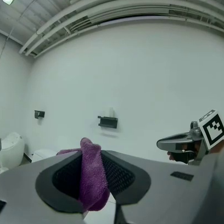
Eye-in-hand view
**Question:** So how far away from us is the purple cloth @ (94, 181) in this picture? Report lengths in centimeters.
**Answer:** 8 centimeters.

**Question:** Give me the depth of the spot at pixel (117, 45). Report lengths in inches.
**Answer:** 35 inches.

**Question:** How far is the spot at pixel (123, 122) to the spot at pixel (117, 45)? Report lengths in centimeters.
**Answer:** 92 centimeters.

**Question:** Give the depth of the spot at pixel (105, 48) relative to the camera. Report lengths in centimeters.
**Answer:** 91 centimeters.

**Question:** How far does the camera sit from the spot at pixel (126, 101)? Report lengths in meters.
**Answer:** 0.79 meters.

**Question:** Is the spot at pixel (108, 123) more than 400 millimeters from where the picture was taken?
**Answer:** Yes.

